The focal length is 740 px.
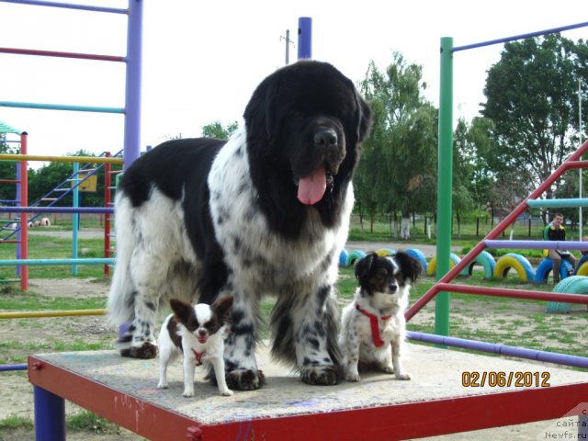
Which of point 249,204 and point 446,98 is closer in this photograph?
point 249,204

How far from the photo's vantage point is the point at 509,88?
40031 mm

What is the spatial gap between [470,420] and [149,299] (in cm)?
178

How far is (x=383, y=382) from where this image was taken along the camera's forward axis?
3123 mm

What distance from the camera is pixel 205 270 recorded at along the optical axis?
10.6 feet

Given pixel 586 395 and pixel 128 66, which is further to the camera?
pixel 128 66

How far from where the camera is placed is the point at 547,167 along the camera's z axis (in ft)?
134

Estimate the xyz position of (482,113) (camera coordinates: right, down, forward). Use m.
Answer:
(10.71, -6.07, 42.09)

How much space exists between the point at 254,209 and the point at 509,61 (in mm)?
39323

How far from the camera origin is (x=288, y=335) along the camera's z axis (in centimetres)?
331

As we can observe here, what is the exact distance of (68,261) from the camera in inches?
199

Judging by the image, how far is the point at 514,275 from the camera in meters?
15.7

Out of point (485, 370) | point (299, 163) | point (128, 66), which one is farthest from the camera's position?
point (128, 66)

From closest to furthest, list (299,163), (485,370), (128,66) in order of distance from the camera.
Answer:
(299,163)
(485,370)
(128,66)

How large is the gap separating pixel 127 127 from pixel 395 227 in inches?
1212

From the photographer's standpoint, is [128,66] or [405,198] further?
[405,198]

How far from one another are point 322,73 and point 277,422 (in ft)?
4.33

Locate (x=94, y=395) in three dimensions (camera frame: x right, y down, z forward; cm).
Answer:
(-84, 74, 313)

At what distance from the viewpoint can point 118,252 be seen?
4.06 meters

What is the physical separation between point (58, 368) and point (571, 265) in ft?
38.8

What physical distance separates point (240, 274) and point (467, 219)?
4480 cm

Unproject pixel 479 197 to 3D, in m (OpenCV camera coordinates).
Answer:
(10.10, -1.28, 40.47)

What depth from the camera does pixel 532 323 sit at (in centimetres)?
965
